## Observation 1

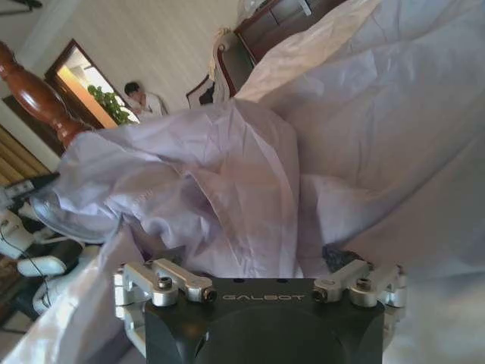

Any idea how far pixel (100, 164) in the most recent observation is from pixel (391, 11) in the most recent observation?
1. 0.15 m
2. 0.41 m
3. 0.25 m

2

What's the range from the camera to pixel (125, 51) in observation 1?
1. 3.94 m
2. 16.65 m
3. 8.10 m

1

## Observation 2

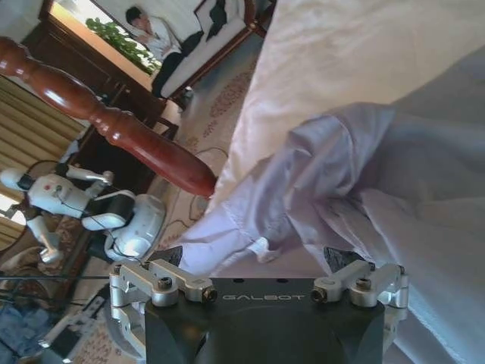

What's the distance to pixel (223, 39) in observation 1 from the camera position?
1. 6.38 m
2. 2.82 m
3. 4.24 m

2

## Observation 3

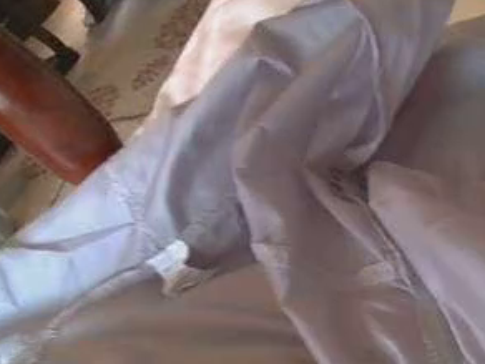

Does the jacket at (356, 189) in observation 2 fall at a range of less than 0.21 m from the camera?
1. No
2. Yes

1

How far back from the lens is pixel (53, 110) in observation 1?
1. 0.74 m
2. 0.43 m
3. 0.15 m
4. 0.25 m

1

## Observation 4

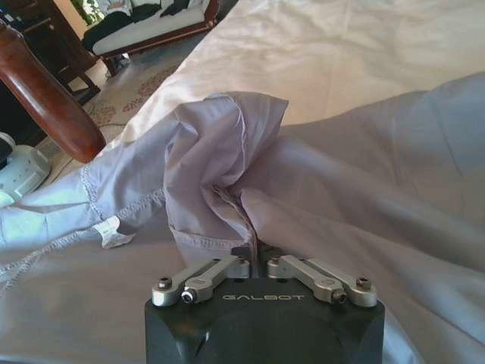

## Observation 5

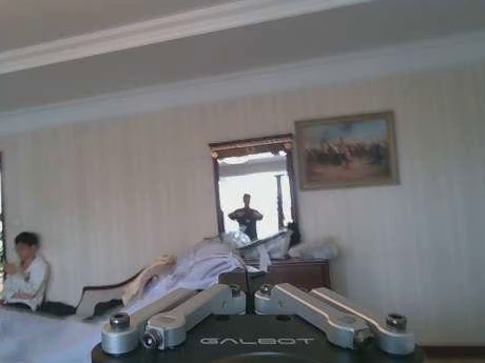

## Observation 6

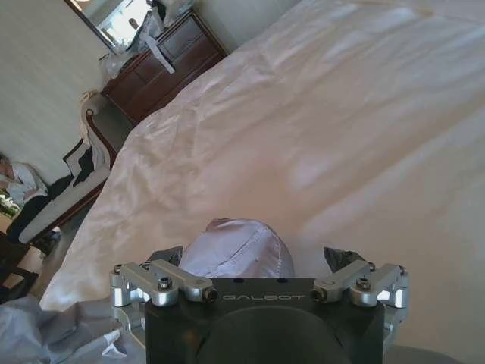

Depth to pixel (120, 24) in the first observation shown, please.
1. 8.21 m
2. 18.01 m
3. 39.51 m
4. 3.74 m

4

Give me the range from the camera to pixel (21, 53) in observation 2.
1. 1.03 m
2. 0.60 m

2

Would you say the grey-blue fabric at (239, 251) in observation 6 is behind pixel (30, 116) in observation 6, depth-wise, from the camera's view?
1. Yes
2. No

2

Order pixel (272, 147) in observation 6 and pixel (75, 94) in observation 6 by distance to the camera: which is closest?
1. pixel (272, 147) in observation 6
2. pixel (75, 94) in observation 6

1

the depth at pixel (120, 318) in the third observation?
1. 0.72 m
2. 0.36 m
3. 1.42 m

2

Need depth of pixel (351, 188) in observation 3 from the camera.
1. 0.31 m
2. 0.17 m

1

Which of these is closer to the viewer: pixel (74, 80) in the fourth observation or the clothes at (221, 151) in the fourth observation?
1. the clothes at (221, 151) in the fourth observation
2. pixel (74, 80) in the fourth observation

1

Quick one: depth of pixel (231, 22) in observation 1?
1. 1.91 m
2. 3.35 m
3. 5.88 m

2

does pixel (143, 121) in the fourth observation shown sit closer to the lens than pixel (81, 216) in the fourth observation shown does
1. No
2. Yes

1

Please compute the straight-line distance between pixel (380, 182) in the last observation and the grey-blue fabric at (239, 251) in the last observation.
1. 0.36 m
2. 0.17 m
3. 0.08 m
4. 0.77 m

2

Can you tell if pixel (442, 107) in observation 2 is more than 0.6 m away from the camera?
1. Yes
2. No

2

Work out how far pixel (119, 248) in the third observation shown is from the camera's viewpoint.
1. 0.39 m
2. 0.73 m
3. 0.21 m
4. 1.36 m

1

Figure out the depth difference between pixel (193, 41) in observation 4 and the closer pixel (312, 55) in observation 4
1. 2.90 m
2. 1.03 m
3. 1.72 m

1

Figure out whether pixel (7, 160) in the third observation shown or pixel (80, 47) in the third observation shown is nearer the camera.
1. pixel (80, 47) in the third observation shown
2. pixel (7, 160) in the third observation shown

2

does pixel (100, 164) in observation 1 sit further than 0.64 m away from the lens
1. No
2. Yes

1

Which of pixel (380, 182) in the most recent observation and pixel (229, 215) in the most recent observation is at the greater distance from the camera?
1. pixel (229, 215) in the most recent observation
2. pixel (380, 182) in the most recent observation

1

